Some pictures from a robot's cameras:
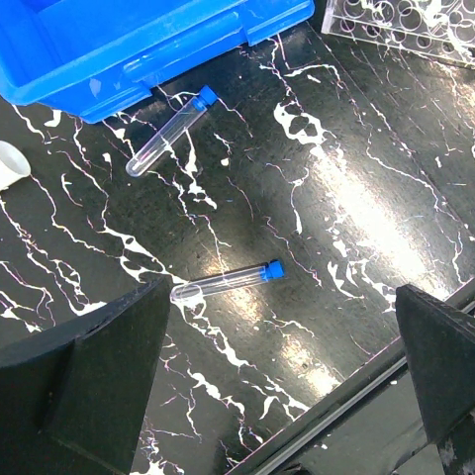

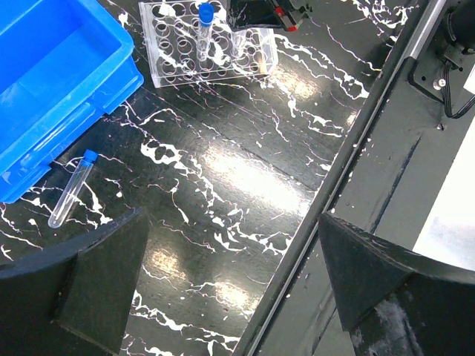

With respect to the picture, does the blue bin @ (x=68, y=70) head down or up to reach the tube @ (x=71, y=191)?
down
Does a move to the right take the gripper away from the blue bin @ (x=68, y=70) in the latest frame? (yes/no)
yes
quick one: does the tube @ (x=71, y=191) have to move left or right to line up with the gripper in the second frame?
right
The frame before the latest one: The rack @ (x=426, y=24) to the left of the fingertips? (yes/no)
no
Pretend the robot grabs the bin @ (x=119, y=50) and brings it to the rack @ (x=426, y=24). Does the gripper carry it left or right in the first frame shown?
right
